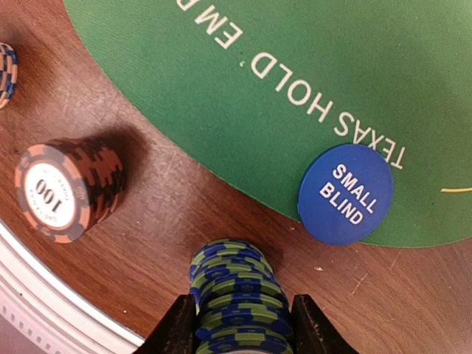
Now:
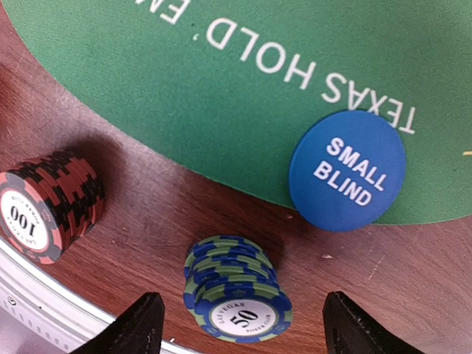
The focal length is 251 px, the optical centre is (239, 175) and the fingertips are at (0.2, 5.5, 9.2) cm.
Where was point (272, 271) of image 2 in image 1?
[272, 275]
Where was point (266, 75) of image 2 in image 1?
[293, 106]
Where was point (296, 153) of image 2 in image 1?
[308, 173]
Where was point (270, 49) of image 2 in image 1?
[300, 85]
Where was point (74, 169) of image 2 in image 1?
[105, 158]
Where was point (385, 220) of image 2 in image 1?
[371, 240]
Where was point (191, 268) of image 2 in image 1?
[199, 266]
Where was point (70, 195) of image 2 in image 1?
[103, 179]
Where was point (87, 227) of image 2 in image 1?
[106, 214]
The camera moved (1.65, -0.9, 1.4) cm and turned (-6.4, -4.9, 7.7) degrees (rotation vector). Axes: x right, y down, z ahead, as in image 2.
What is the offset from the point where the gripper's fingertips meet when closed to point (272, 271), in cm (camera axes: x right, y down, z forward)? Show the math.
In image 1: (272, 275)
Lens distortion: small
Without the rotation = (272, 275) rotated by (6.4, 4.9, -7.7) degrees = (304, 239)
Disparity in x = 304 - 272 = 32 px
Pixels from centre = 304 - 239 = 65 px
Depth = (focal length * move right - pixels from centre * move ahead) / disparity = (251 * 1.65 - 65 * 1.4) / 32 = (414.15 - 91) / 32 = 323.15 / 32 = 10.1 cm
Right of the camera ~ 1.4 cm
Down from the camera ~ 4.1 cm
Offset = (right, down, depth) - fingertips = (1.4, 4.1, 10.1) - (0.2, 5.5, 9.2) = (1.2, -1.4, 0.9) cm
Between the fingers? maybe
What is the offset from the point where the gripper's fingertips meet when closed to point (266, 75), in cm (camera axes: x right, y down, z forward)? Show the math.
In image 1: (293, 106)
Lens distortion: small
Without the rotation = (293, 106) rotated by (6.4, 4.9, -7.7) degrees = (306, 64)
Disparity in x = 306 - 266 = 40 px
Pixels from centre = 306 - 239 = 67 px
Depth = (focal length * move right - pixels from centre * move ahead) / disparity = (251 * 1.65 - 67 * 1.4) / 40 = (414.15 - 93.8) / 40 = 320.35 / 40 = 8.0 cm
Right of the camera ~ 0.9 cm
Down from the camera ~ -3.4 cm
Offset = (right, down, depth) - fingertips = (0.9, -3.4, 8.0) - (0.2, 5.5, 9.2) = (0.7, -8.9, -1.2) cm
Between the fingers? no
